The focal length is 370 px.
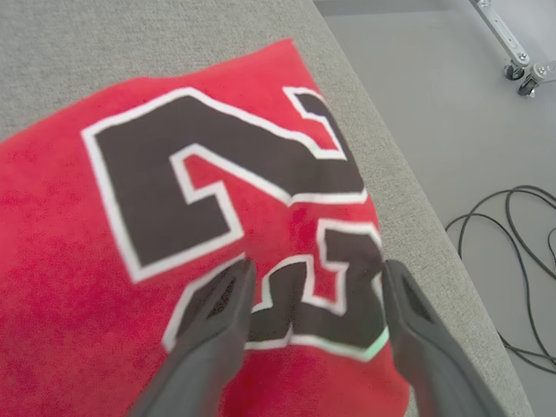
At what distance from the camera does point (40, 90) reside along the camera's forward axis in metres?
0.199

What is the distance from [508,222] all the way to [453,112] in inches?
10.25

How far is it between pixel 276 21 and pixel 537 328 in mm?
656

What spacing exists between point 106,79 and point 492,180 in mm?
725

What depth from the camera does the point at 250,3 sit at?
0.277 meters

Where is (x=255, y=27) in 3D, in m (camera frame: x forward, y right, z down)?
(0.264, -0.016, -0.130)

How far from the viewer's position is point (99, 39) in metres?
0.225

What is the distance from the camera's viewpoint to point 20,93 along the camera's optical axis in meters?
0.196

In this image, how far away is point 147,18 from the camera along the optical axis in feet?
0.800

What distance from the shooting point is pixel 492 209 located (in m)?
0.683

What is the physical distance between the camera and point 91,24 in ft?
0.755

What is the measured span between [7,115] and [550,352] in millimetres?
779

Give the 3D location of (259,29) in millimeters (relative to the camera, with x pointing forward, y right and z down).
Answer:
(264, -13, -128)

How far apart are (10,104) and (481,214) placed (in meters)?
0.711

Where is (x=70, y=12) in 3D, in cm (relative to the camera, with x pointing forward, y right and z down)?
(23.1, -12.6, -11.9)

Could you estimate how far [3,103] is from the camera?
19.1 centimetres

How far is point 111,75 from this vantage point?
0.704ft
